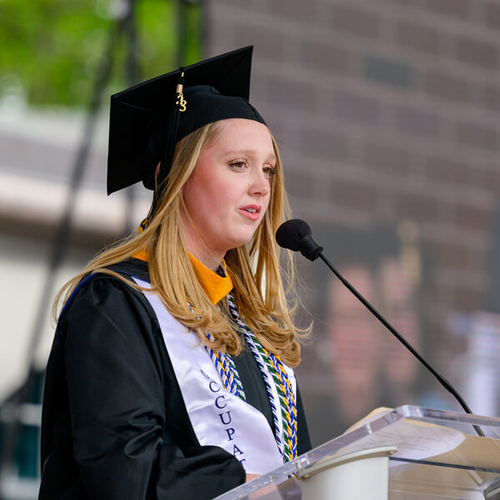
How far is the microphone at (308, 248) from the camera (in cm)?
447.7
